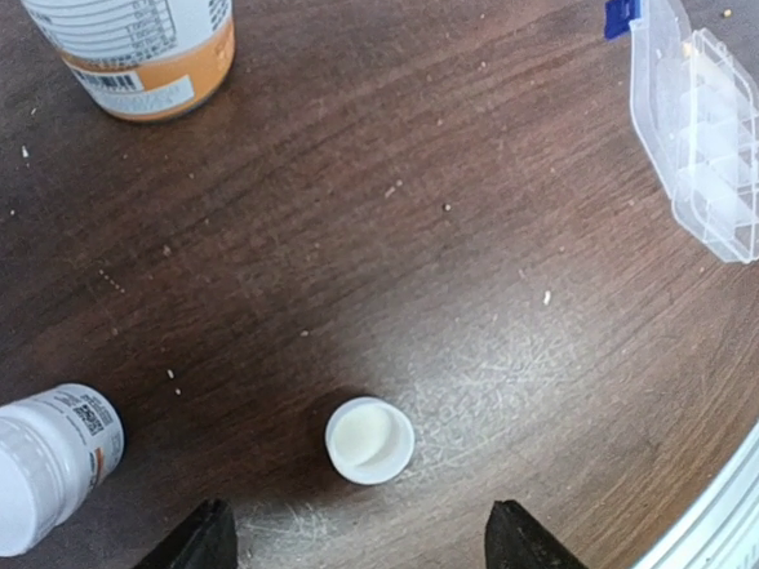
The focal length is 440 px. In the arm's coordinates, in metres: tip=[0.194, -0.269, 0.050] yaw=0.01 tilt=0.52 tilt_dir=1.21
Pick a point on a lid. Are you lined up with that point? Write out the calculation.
Lid: pixel (369, 436)
Where the gripper would land: (340, 481)
Gap right in the image ≈ 0.010 m
Gap up in the image ≈ 0.012 m
Image right, in the arm's axes = (cos(yaw), sin(yaw)) = (cos(0.01), sin(0.01)) = (1.000, 0.010)
Image up, in the arm's axes = (-sin(yaw), cos(yaw)) = (-0.010, 1.000)
Move = gap right × image right + gap up × image up = 0.010 × (1.000, 0.010) + 0.012 × (-0.010, 1.000) = (0.010, 0.012) m
Goal = tip + move = (0.194, -0.269) + (0.010, 0.012) = (0.204, -0.257) m
Distance to move = √(0.010² + 0.012²) = 0.016 m
Lined up (within 0.02 m)? 0.016 < 0.02, so yes
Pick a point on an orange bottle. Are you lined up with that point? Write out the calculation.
Orange bottle: pixel (146, 43)
Where the gripper would land: (340, 481)
Gap right in the image ≈ -0.054 m
Gap up in the image ≈ 0.112 m
Image right, in the arm's axes = (cos(yaw), sin(yaw)) = (cos(0.01), sin(0.01)) = (1.000, 0.010)
Image up, in the arm's axes = (-sin(yaw), cos(yaw)) = (-0.010, 1.000)
Move = gap right × image right + gap up × image up = -0.054 × (1.000, 0.010) + 0.112 × (-0.010, 1.000) = (-0.055, 0.111) m
Goal = tip + move = (0.194, -0.269) + (-0.055, 0.111) = (0.139, -0.158) m
Distance to move = √((-0.055)² + 0.111²) = 0.124 m
Lined up (within 0.02 m)? 0.124 ≥ 0.02, so no
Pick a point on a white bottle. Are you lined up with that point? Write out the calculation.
White bottle: pixel (17, 469)
Where the gripper would land: (340, 481)
Gap right in the image ≈ -0.075 m
Gap up in the image ≈ 0.017 m
Image right, in the arm's axes = (cos(yaw), sin(yaw)) = (cos(0.01), sin(0.01)) = (1.000, 0.010)
Image up, in the arm's axes = (-sin(yaw), cos(yaw)) = (-0.010, 1.000)
Move = gap right × image right + gap up × image up = -0.075 × (1.000, 0.010) + 0.017 × (-0.010, 1.000) = (-0.075, 0.016) m
Goal = tip + move = (0.194, -0.269) + (-0.075, 0.016) = (0.119, -0.253) m
Distance to move = √((-0.075)² + 0.016²) = 0.077 m
Lined up (within 0.02 m)? 0.077 ≥ 0.02, so no
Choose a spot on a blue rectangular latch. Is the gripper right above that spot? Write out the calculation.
Blue rectangular latch: pixel (622, 9)
Where the gripper would land: (340, 481)
Gap right in the image ≈ 0.114 m
Gap up in the image ≈ 0.178 m
Image right, in the arm's axes = (cos(yaw), sin(yaw)) = (cos(0.01), sin(0.01)) = (1.000, 0.010)
Image up, in the arm's axes = (-sin(yaw), cos(yaw)) = (-0.010, 1.000)
Move = gap right × image right + gap up × image up = 0.114 × (1.000, 0.010) + 0.178 × (-0.010, 1.000) = (0.112, 0.179) m
Goal = tip + move = (0.194, -0.269) + (0.112, 0.179) = (0.306, -0.090) m
Distance to move = √(0.112² + 0.179²) = 0.211 m
Lined up (within 0.02 m)? 0.211 ≥ 0.02, so no
